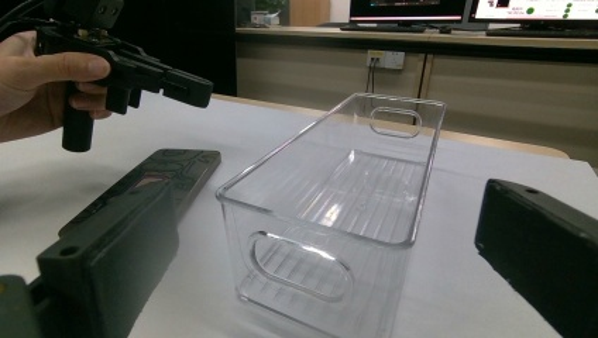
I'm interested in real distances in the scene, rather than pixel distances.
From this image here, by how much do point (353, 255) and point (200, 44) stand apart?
5.063ft

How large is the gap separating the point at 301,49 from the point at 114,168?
1.431 m

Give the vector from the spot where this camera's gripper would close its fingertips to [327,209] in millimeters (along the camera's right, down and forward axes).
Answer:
(17, 30, 160)

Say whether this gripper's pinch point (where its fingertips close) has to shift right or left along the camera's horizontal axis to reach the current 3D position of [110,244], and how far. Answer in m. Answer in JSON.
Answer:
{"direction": "left", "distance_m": 0.046}

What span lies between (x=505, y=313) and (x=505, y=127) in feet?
4.773

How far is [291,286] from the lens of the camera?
162mm

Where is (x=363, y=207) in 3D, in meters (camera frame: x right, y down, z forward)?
(0.058, 0.035, 0.276)

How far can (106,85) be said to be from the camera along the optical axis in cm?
25.3

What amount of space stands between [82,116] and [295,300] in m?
0.249

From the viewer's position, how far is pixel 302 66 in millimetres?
1652

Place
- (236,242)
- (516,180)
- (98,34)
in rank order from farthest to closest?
(516,180), (98,34), (236,242)

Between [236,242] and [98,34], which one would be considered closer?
[236,242]

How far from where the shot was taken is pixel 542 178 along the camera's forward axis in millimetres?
324

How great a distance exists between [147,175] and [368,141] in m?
0.251

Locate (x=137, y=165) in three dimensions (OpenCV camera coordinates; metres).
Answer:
(-0.171, -0.003, 0.325)

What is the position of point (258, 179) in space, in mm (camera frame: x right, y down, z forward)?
(-25, 7, 191)

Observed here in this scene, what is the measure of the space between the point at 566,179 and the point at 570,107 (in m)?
1.245

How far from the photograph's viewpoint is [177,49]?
5.004 ft

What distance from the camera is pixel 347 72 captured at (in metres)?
1.557

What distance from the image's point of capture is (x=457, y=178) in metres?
0.322

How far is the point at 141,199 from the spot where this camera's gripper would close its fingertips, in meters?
0.060

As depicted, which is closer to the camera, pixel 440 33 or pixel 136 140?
pixel 136 140

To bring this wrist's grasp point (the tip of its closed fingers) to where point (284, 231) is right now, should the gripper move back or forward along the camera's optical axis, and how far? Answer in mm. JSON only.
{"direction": "forward", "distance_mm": 33}

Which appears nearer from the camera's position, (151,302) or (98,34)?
(151,302)

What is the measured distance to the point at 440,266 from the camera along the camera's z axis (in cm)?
21.1

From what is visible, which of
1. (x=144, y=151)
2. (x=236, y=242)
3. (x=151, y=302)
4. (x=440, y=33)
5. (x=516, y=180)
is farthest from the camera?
(x=440, y=33)

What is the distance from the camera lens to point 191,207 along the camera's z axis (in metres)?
0.276
